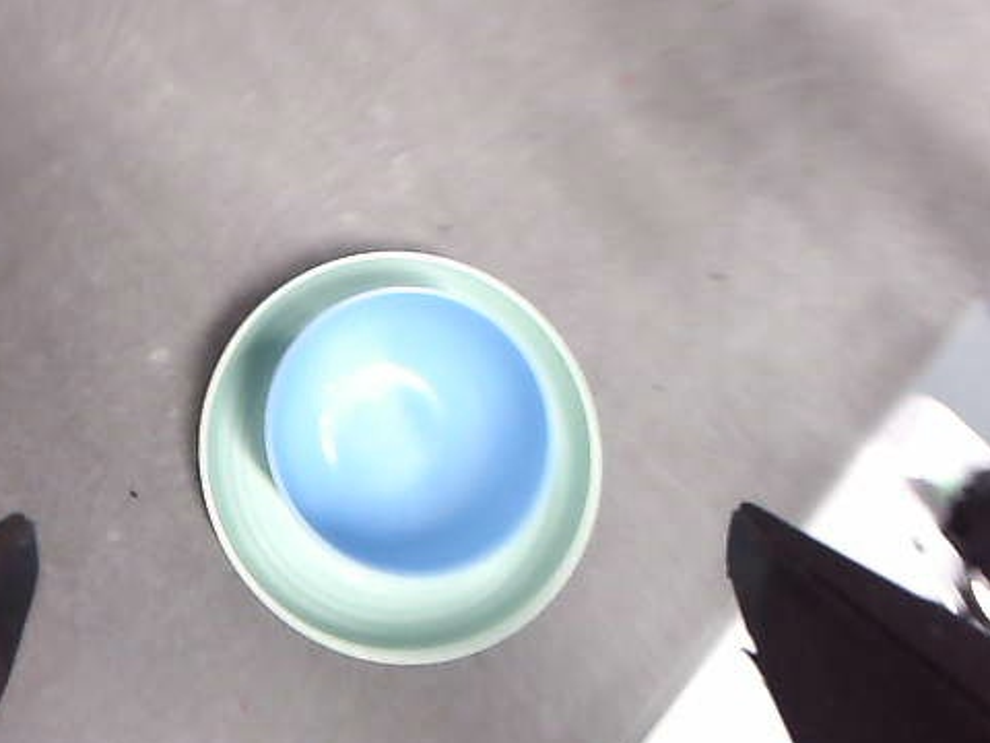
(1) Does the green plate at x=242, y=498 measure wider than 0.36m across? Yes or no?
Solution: no
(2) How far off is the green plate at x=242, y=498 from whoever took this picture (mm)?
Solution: 449mm
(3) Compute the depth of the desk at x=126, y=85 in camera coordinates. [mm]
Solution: 506mm
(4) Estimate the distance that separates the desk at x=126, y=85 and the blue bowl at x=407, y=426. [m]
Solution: 0.237m
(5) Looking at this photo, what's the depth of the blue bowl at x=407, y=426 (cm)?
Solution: 47.5cm
